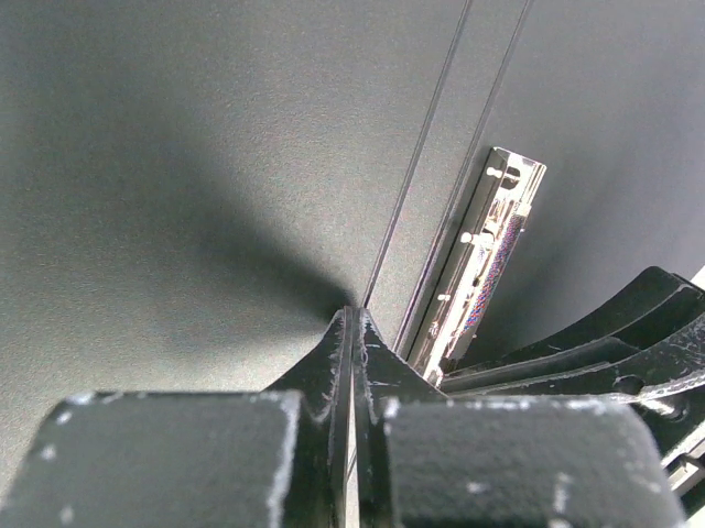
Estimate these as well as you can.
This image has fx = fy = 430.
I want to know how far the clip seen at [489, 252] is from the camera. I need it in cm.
Around 16.0 cm

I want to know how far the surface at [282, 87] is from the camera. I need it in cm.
Around 11.0 cm

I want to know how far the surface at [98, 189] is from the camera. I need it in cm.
Around 10.1 cm

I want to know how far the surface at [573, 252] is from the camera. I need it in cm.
Around 19.3 cm

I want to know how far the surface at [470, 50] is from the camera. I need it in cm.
Around 12.8 cm

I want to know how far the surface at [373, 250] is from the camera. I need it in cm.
Around 14.2 cm

